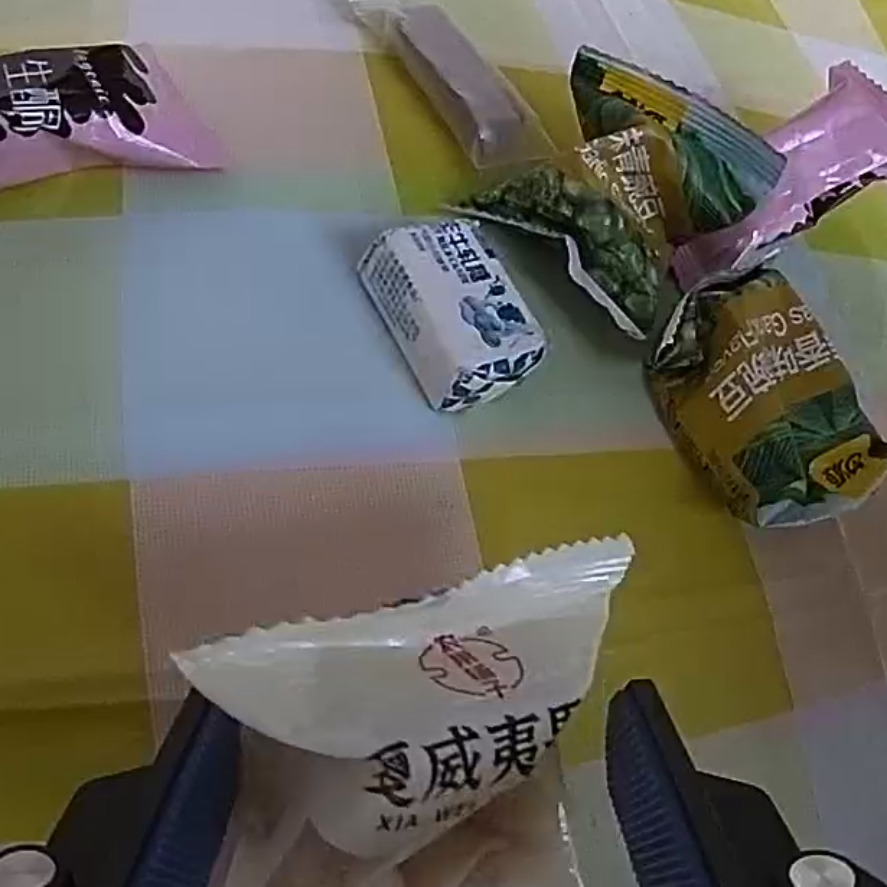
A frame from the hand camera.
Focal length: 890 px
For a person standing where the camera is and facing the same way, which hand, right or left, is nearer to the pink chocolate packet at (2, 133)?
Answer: left
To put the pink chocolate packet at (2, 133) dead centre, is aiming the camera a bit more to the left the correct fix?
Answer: yes
